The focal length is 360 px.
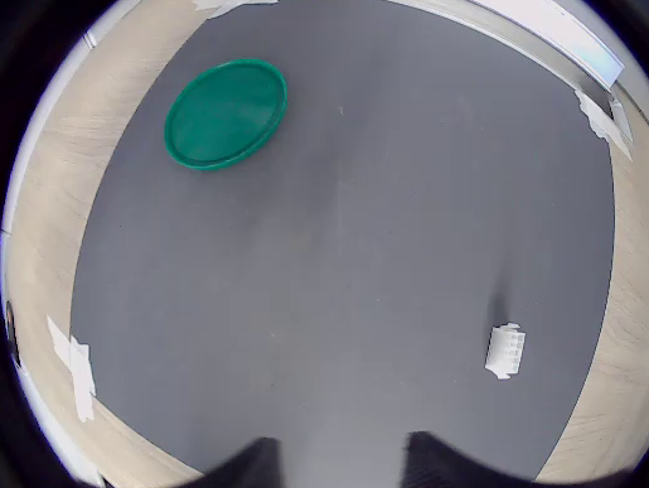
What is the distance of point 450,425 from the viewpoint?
17.0 centimetres

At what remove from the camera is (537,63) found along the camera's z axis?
21.4cm

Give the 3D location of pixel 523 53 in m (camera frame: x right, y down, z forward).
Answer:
(0.174, -0.181, 0.216)

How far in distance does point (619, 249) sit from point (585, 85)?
20.9 cm

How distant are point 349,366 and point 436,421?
62 millimetres

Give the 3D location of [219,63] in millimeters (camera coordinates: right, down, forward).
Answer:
(-82, -137, 214)

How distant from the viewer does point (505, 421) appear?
0.551ft

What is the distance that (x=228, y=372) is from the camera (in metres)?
0.179

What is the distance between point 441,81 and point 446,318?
0.510 feet

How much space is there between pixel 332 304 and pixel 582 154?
227 millimetres

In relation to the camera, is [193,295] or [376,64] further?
[376,64]

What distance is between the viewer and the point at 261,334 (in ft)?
0.597

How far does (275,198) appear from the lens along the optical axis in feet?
0.635

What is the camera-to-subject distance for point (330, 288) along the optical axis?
7.28 inches

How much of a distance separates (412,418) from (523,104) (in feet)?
0.752

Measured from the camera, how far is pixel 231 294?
0.186 meters

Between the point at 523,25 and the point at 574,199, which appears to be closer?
the point at 574,199

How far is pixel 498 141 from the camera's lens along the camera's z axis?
19.7cm

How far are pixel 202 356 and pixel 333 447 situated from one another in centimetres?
9.0

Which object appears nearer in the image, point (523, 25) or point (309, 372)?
point (309, 372)

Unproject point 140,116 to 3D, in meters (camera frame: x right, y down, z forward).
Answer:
(-0.147, -0.102, 0.210)
